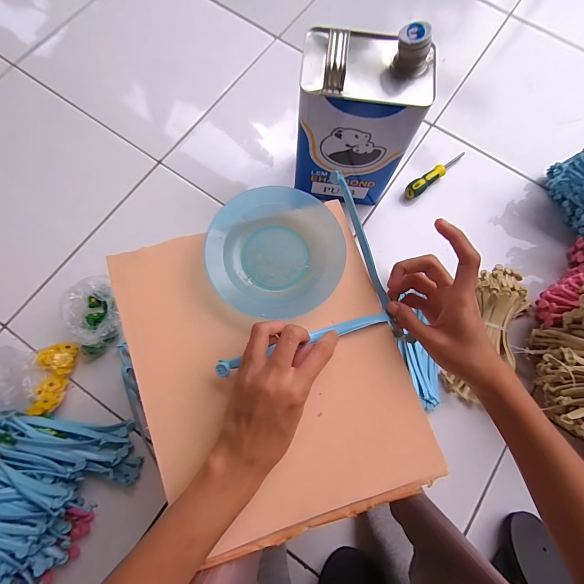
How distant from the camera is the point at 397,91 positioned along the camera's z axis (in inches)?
15.47

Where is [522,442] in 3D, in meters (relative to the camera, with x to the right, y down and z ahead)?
(0.195, 0.127, 0.267)

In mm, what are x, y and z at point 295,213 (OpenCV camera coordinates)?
(3, -80, 317)

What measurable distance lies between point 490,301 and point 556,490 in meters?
0.32

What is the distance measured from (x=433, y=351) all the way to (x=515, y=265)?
0.57m

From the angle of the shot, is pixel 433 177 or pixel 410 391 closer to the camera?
pixel 410 391

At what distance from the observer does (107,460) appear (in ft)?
1.47

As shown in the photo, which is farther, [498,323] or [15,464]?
[498,323]

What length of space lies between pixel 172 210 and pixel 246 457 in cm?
49.2

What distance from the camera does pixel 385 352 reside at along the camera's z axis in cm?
30.3

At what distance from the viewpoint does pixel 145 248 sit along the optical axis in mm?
312

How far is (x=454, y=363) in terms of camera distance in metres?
0.27

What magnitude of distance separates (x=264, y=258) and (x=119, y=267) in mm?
139

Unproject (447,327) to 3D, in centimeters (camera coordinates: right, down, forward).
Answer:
(13.3, 3.1, 27.0)

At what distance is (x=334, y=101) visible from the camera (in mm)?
400

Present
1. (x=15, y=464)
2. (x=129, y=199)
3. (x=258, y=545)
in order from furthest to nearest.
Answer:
(x=129, y=199) → (x=15, y=464) → (x=258, y=545)

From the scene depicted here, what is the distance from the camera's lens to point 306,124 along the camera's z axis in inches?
17.02

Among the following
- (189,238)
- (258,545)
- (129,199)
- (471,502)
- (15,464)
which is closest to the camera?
(258,545)

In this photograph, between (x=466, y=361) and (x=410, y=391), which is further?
(x=410, y=391)

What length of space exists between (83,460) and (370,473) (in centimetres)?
40.9

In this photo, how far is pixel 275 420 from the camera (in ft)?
0.79

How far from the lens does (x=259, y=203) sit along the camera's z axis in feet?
1.03

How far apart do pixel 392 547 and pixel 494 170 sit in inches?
27.38
